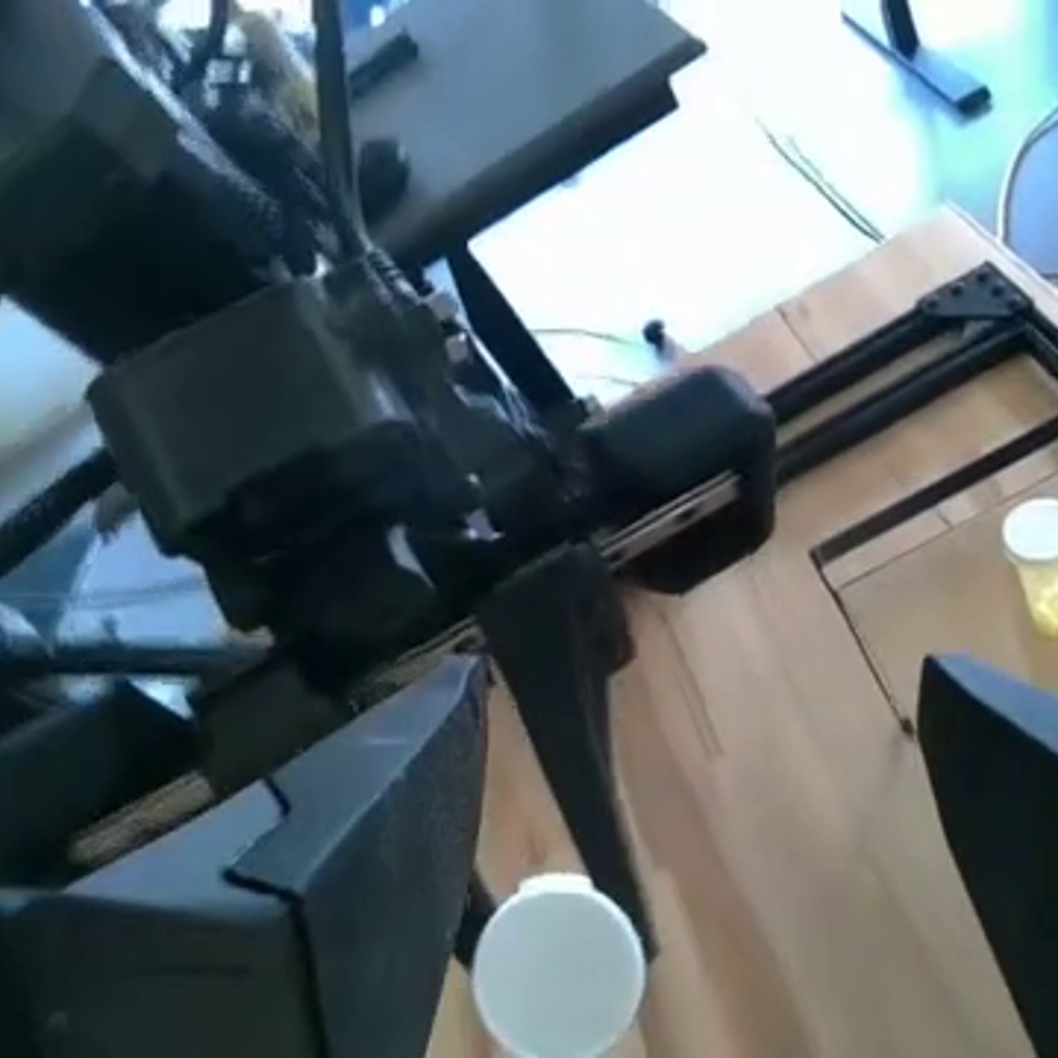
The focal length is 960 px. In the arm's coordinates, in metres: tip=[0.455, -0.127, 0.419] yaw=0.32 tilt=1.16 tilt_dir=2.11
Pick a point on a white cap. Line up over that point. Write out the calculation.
White cap: pixel (559, 965)
Spot straight below the gripper: below the image
Gap right in the image ≈ -0.046 m
Gap up in the image ≈ -0.010 m, ignoring height (the point only appears above the landing spot because of the viewpoint)
Image right, in the arm's axes = (cos(yaw), sin(yaw)) = (cos(0.32), sin(0.32)) = (0.949, 0.315)
Image up, in the arm's axes = (-sin(yaw), cos(yaw)) = (-0.315, 0.949)
Move = gap right * image right + gap up * image up = -0.046 * (0.949, 0.315) + (-0.010) * (-0.315, 0.949) = (-0.041, -0.024) m
Goal = tip + move = (0.455, -0.127) + (-0.041, -0.024) = (0.414, -0.151) m
Distance to move = sqrt((-0.041)^2 + (-0.024)^2) = 0.048 m
Already lined up (within 0.02 m)? 0.048 >= 0.02, so no
